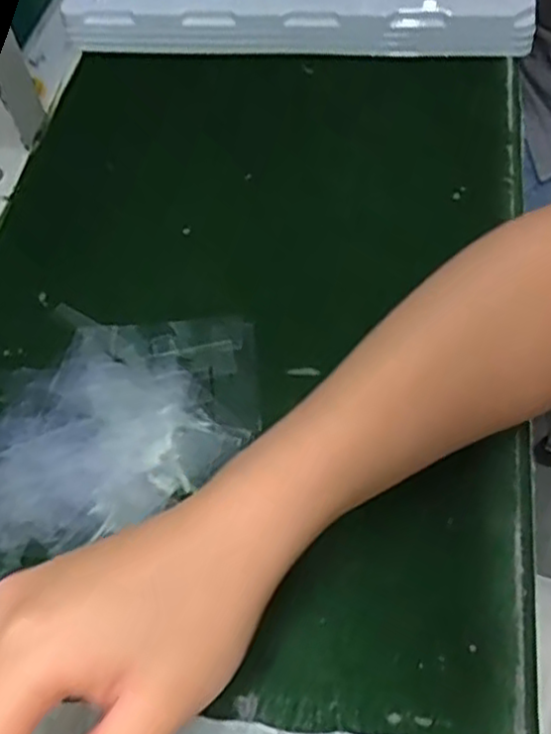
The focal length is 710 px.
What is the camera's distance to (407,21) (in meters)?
0.47

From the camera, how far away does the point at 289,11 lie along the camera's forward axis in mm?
493

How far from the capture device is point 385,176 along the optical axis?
414mm

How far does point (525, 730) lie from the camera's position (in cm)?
23.7

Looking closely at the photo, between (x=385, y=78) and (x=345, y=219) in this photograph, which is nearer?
(x=345, y=219)

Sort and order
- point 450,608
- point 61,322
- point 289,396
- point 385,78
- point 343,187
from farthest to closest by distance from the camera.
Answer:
point 385,78 → point 343,187 → point 61,322 → point 289,396 → point 450,608

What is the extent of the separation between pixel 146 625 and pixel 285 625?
0.10 meters

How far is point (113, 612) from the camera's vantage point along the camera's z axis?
0.19 metres

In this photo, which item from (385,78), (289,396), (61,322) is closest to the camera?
(289,396)

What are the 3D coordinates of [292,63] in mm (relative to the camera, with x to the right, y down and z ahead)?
(13, -199, 497)

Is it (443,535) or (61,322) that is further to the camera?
(61,322)

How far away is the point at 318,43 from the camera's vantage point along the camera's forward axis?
494mm

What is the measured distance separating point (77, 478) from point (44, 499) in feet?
0.05

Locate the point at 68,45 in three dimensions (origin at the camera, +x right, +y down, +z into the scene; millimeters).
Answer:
(-139, -217, 524)

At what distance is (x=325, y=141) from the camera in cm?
43.7

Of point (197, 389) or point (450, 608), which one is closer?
point (450, 608)

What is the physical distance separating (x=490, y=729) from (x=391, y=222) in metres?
0.26

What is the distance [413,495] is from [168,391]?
12.7cm

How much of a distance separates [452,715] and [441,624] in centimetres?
3.4

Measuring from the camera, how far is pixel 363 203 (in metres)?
0.41

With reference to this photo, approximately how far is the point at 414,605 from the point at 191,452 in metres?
0.12

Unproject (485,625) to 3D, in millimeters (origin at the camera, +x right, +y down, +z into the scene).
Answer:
(82, 101, 262)

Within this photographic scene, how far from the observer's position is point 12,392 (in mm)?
353
